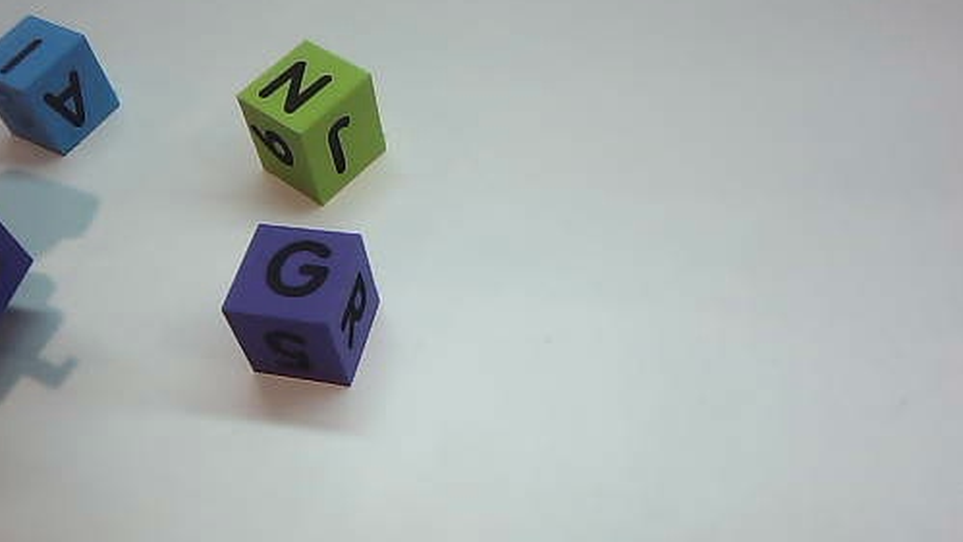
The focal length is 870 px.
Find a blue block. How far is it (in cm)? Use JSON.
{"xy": [39, 76], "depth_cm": 49.3}
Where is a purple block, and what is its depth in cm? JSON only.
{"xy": [302, 303], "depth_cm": 37.7}
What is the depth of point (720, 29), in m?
0.485
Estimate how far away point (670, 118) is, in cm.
45.9
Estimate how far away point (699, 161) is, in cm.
44.1
